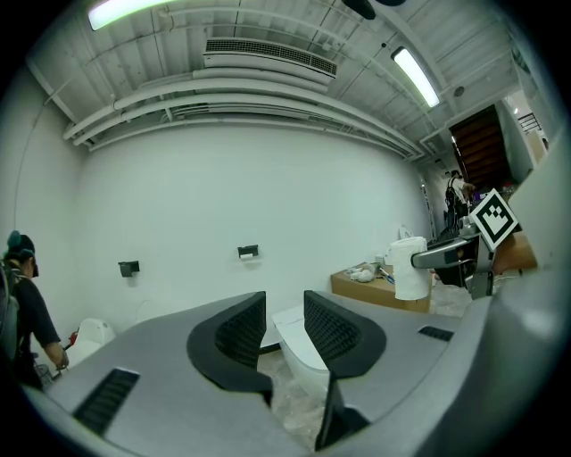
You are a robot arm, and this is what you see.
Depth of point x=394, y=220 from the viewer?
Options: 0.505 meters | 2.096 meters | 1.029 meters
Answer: 2.096 meters
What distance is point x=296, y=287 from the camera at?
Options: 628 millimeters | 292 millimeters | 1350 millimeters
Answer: 1350 millimeters
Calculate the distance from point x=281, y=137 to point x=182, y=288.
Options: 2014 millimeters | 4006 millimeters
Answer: 2014 millimeters
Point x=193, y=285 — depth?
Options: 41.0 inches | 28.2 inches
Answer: 41.0 inches
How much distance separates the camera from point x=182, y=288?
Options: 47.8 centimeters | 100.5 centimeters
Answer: 100.5 centimeters
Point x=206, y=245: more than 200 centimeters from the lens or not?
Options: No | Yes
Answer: No
